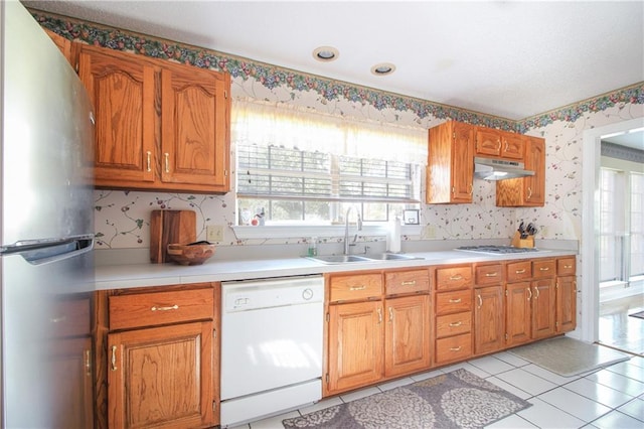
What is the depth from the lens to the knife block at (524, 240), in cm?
349.2
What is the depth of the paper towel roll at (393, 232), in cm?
278.5
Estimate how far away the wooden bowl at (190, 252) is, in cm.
185.3
